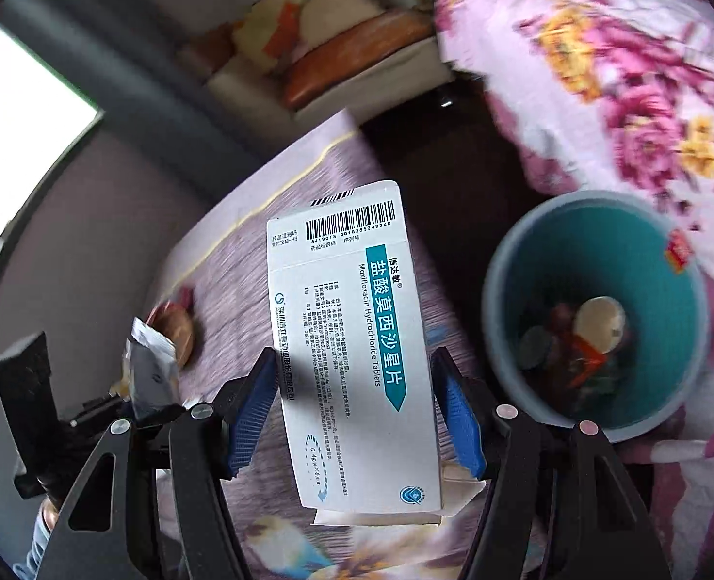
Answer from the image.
Prompt: Compute the depth of the surface at <598, 382> in camera coordinates. I need it in cm.
Response: I'd estimate 26.2 centimeters.

Prompt: What's the depth of the surface at <230, 81> in this frame, in cm?
Response: The camera is 81.1 centimeters from the surface at <230, 81>.

Prompt: Please determine how far apart the surface at <581, 209> and the surface at <230, 81> are. I need it in cm.
Response: 111.2 centimeters or so.

Prompt: Compute the depth of the surface at <134, 287> in camera coordinates. I need it in cm.
Response: About 61.5 centimeters from the camera.

